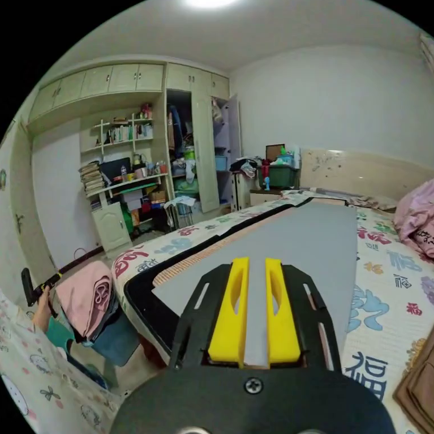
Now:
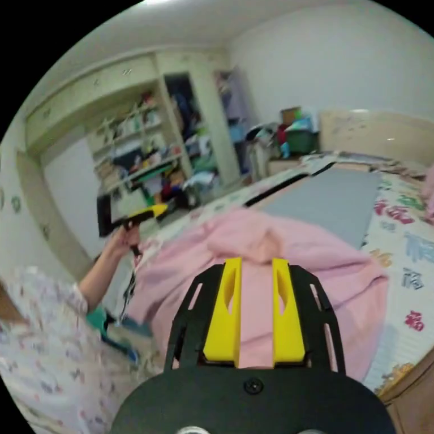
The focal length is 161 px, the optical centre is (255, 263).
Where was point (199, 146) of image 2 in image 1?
[185, 169]
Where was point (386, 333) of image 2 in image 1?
[396, 321]
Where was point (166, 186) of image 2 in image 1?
[145, 204]
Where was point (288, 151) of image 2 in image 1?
[268, 185]
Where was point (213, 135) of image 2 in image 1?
[199, 161]
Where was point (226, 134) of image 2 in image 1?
[212, 162]
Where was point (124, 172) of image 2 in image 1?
[107, 181]
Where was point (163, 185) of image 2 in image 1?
[142, 203]
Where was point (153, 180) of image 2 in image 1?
[134, 195]
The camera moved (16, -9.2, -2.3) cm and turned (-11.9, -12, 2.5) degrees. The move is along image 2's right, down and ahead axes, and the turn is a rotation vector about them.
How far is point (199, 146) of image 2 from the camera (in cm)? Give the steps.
Same point in image 1: (185, 169)
Lens distortion: too large to triangulate
Depth ≈ 266.4 cm
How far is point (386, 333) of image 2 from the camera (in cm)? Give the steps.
Same point in image 1: (396, 321)
Lens distortion: too large to triangulate
Depth ≈ 30.4 cm
